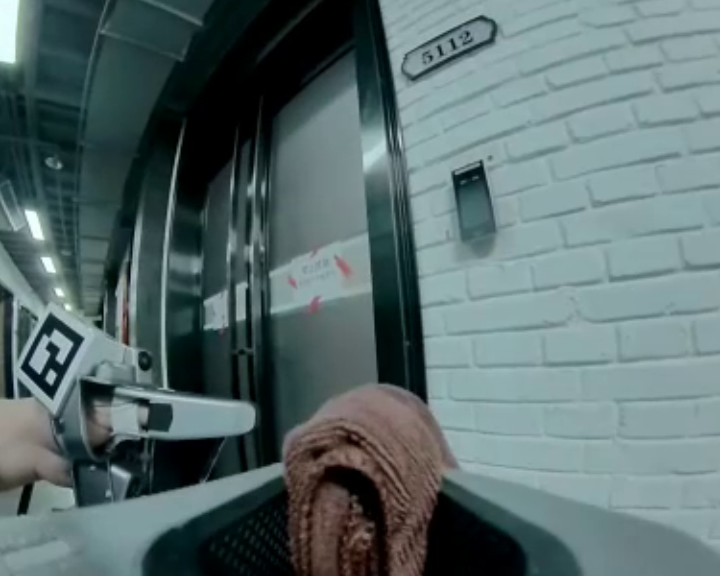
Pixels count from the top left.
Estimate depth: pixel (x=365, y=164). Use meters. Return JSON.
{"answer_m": 0.712}
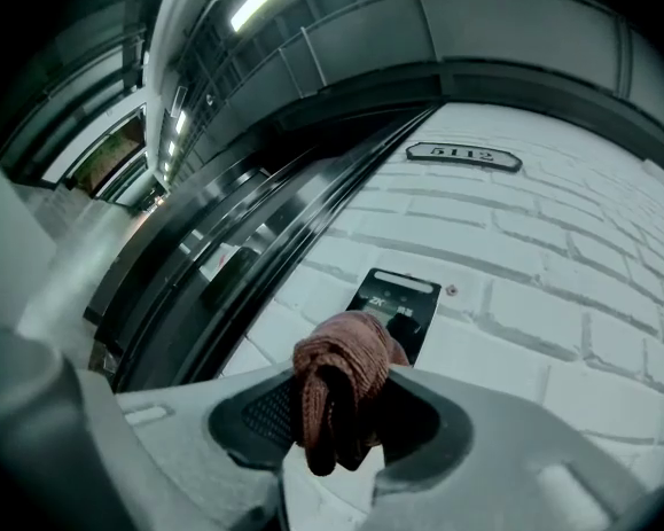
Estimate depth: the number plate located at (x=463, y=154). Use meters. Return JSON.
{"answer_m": 0.298}
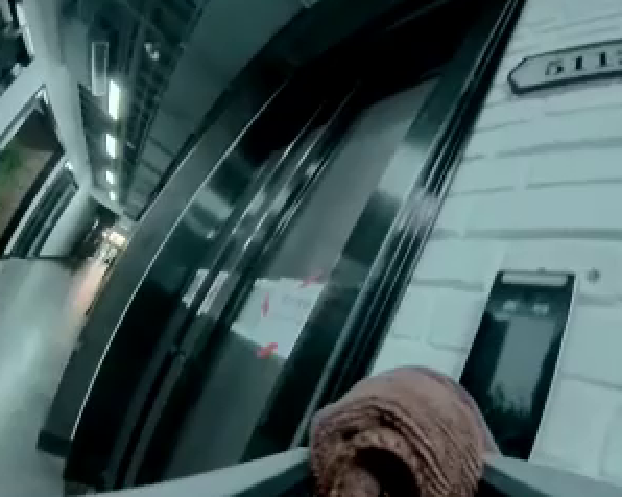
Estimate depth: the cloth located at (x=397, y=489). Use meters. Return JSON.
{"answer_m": 0.060}
